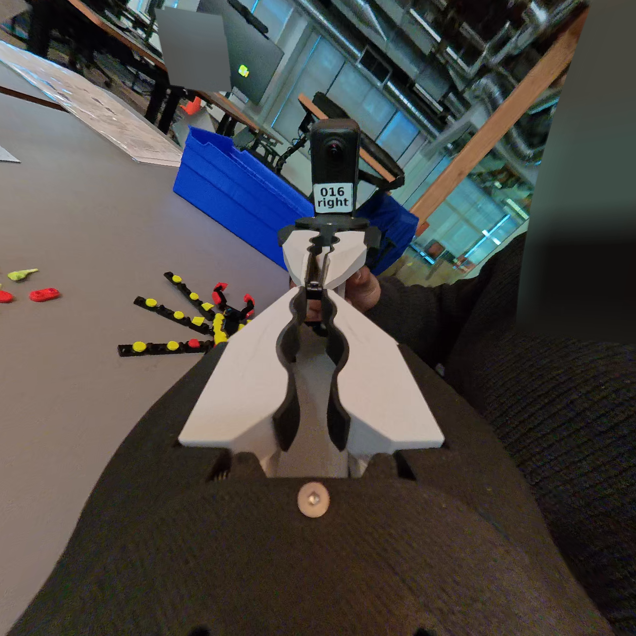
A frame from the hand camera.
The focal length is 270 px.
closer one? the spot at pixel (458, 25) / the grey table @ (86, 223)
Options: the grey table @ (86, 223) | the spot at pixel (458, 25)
the grey table @ (86, 223)

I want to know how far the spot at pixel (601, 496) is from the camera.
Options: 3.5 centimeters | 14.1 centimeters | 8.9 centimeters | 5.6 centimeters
14.1 centimeters

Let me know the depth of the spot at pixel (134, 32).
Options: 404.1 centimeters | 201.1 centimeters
201.1 centimeters

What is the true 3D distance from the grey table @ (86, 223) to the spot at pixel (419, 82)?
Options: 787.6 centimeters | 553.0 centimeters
553.0 centimeters

